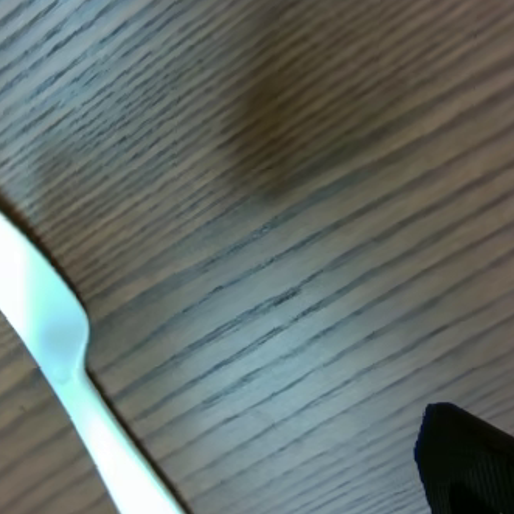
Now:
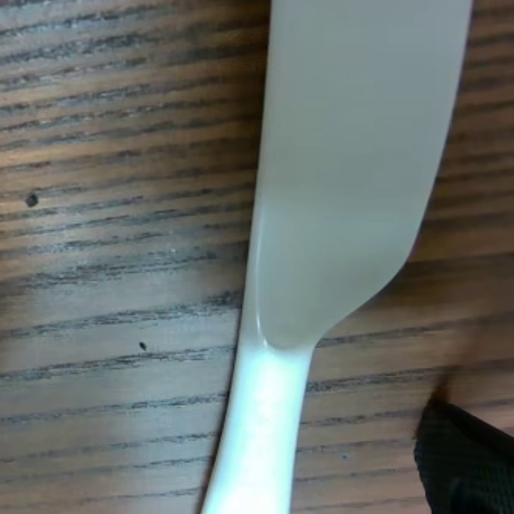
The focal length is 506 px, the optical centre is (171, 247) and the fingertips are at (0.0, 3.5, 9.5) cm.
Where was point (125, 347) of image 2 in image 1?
[13, 412]
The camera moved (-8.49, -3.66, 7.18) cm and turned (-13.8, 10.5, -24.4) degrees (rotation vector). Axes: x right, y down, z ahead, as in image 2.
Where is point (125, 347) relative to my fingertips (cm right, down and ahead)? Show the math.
Match in image 1: (13, 412)
Lens distortion: small
With the camera's turn undone = (13, 412) rotated by (13.8, -10.5, 24.4) degrees = (-120, 193)
Parallax in x = -120 - 125 = -245 px
Pixels from centre = -120 - 171 = -291 px
Depth = (focal length · move right - pixels from centre · move ahead) / parallax = (506 · (-8.49) - (-291) · 7.18) / (-245) = (-4295.94 - (-2089.38)) / (-245) = -2206.56 / (-245) = 9.0 cm
Right of the camera = (x - centre x) · depth / focal length = (125 - 171) · 9.0 / 506 = -0.8 cm
Down from the camera = (y - centre y) · depth / focal length = (347 - 247) · 9.0 / 506 = 1.8 cm
From the fingertips = (right, down, depth) - fingertips = (-0.8, 1.8, 9.0) - (0.0, 3.5, 9.5) = (-0.8, -1.7, -0.5) cm
Between the fingers? maybe
